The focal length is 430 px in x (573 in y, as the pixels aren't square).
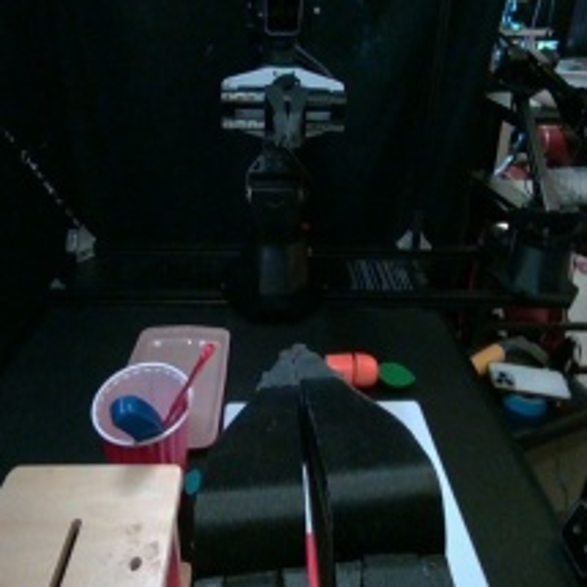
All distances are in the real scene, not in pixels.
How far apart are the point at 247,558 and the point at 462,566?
3.6 cm

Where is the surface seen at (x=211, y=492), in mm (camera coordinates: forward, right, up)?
(73, -14, -26)

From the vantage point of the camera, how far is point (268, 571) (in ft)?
0.228

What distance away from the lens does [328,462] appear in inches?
3.24

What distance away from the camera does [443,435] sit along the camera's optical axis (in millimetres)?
511

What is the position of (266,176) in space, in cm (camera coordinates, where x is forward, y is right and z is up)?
(64.9, -4.2, 13.3)

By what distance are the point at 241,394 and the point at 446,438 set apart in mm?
255

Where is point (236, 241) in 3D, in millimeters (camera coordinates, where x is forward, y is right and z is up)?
(888, -120, 81)

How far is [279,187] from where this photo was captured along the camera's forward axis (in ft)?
2.113

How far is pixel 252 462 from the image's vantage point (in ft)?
0.267

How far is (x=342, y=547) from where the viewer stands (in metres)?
0.072

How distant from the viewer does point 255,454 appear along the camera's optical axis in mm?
83

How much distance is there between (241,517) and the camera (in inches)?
2.77

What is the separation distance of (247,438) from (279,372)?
0.036 m

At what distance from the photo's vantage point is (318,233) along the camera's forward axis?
0.870 meters
